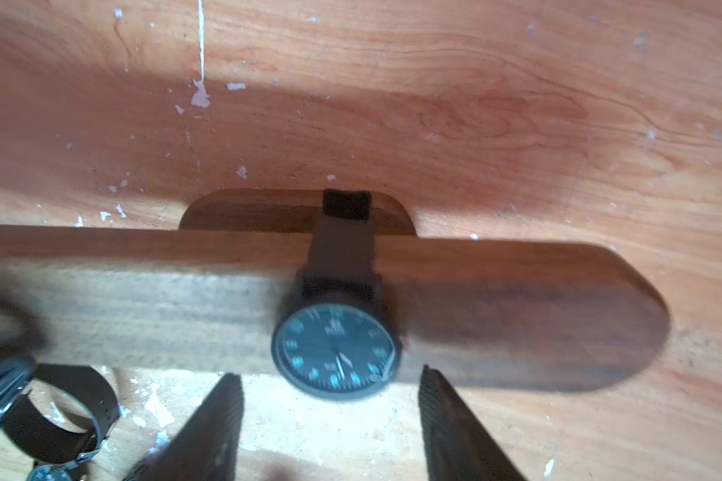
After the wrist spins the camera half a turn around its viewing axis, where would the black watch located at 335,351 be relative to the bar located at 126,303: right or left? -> left
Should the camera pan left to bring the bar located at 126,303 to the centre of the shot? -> yes
